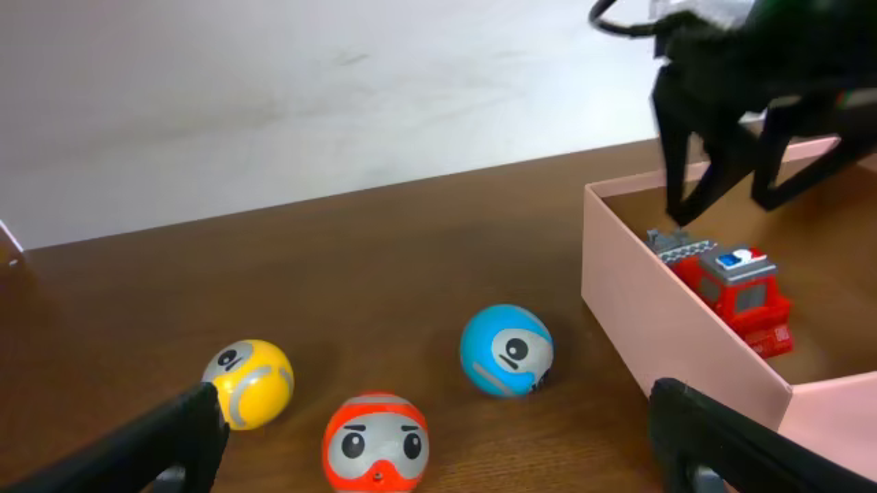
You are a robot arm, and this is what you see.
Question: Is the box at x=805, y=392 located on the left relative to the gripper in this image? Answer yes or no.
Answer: no

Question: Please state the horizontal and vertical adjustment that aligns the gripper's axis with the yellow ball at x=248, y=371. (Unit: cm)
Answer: left: 11.9 and down: 11.9

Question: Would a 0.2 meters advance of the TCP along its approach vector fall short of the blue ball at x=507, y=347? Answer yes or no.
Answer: no

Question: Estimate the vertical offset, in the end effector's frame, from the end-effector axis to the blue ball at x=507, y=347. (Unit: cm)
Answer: down: 9.7

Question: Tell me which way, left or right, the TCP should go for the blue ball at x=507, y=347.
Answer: right

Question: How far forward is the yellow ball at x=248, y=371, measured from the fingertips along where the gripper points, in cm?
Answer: 14.3

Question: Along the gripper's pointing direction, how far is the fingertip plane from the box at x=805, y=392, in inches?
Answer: 2.0

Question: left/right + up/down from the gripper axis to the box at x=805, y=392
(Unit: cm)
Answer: right: 13.5 and down: 4.7

